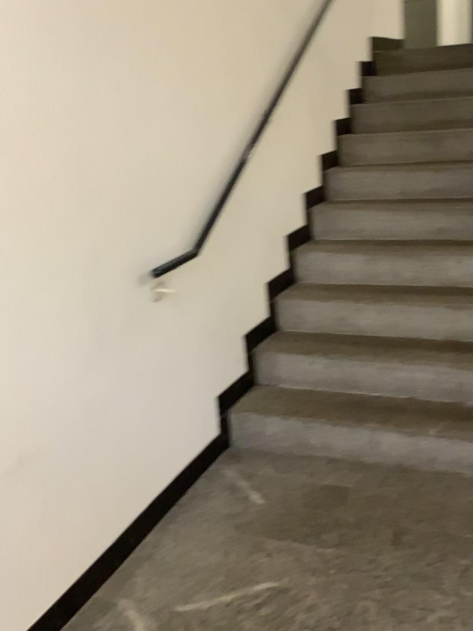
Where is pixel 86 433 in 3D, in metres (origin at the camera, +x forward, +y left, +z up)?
(2.31, 0.44, -0.35)

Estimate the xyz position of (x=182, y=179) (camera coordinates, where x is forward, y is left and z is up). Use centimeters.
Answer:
(279, 19, 49)

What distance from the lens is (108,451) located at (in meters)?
2.43

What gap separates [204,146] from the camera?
294 cm

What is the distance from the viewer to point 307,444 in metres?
3.06

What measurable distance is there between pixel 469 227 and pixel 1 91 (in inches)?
101

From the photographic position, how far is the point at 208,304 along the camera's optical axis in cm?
305

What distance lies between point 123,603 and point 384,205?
258 centimetres

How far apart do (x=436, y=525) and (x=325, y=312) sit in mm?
1259

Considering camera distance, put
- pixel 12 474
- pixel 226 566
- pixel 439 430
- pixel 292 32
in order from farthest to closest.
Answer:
pixel 292 32 → pixel 439 430 → pixel 226 566 → pixel 12 474

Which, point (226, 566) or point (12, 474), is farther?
point (226, 566)

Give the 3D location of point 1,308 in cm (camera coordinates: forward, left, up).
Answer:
(194, 58, 2)

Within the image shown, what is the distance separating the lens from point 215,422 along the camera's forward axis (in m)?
3.15

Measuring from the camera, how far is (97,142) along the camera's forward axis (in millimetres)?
2288

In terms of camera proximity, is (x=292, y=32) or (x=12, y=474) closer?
(x=12, y=474)

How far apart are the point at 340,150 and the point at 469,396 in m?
2.14

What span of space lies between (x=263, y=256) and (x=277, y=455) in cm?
93

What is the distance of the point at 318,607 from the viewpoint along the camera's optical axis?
221cm

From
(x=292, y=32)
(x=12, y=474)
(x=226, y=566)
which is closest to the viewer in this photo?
(x=12, y=474)

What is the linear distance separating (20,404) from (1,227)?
0.46m

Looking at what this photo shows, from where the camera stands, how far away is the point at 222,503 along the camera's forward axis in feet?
9.16

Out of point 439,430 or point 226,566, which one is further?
point 439,430

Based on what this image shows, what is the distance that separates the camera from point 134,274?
2524 mm
